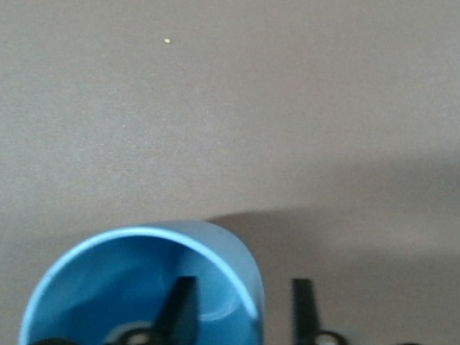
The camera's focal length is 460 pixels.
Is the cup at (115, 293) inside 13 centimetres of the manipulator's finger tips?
yes

